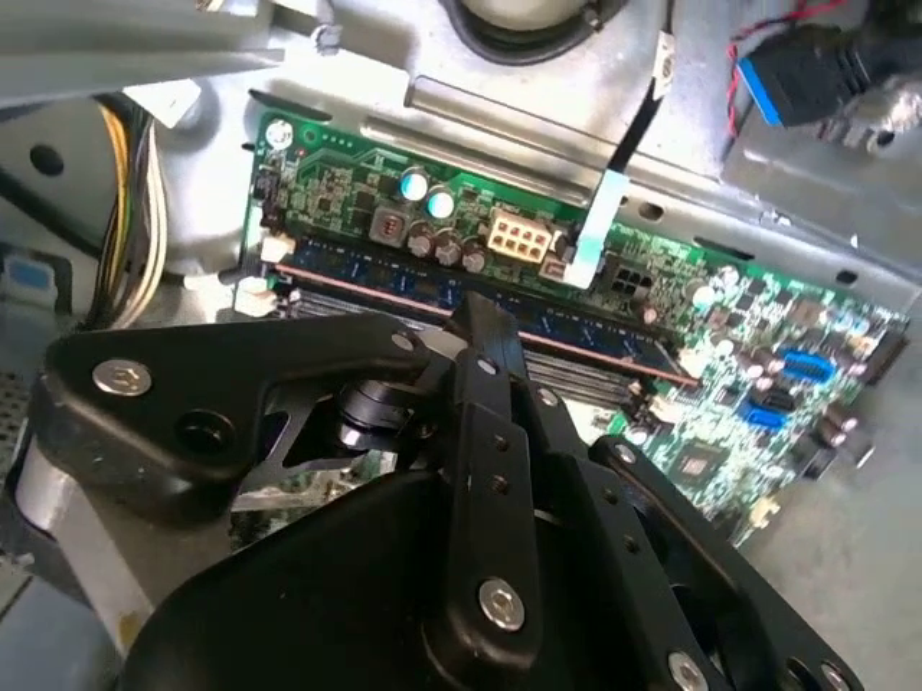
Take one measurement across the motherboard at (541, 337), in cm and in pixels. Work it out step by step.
Real size ≈ 24.5 cm
Opposite edges: (246, 243), (871, 442)
Size in pixels = sqrt((871 - 246)^2 + (442 - 243)^2) = 656 px
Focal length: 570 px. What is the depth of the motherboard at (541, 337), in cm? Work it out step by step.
Distance = focal length * real size / size in pixels = 570 * 24.5 / 656 = 21.3 cm
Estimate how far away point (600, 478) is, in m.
0.096
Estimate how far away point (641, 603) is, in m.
0.070
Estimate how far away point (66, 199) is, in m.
0.185
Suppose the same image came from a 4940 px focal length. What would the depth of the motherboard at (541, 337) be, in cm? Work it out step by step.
Distance = focal length * real size / size in pixels = 4940 * 24.5 / 656 = 184.5 cm
